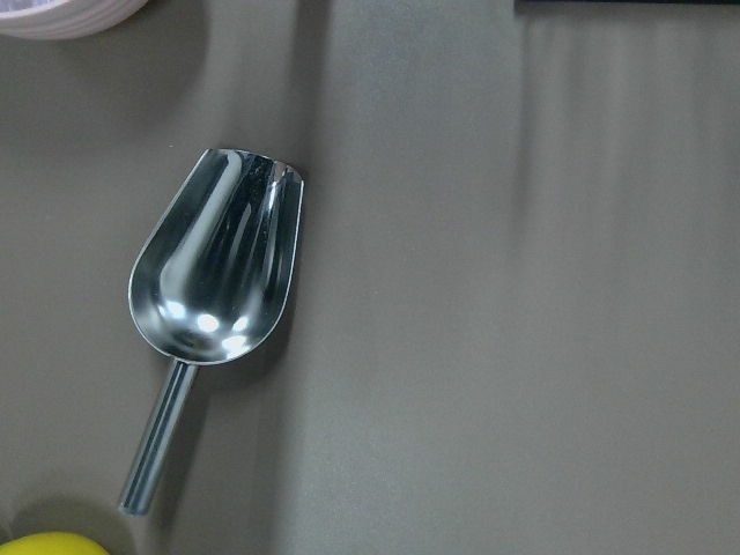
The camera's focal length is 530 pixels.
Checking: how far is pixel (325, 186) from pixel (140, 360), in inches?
6.8 in
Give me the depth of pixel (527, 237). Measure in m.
0.360 m
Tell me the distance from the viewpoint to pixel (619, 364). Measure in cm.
35.8 cm
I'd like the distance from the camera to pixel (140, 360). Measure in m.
0.366 m
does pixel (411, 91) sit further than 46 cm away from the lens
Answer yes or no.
no
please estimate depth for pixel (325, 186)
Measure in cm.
36.4 cm
